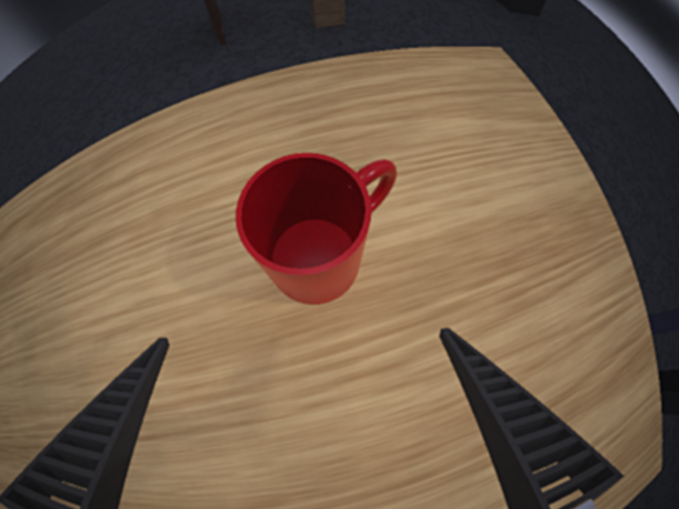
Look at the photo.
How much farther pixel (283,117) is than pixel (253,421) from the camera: 0.080 m.
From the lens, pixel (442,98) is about 0.281 m away.
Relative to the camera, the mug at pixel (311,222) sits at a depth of 0.231 m.
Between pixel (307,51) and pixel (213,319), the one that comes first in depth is pixel (213,319).
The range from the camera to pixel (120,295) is 0.216 m.
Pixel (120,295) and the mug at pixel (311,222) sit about 0.172 m from each other.
